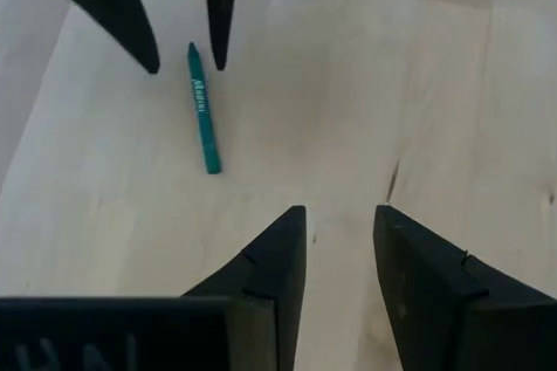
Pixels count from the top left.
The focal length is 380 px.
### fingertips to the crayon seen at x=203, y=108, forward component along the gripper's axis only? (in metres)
0.139

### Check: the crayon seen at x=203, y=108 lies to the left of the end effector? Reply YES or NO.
YES

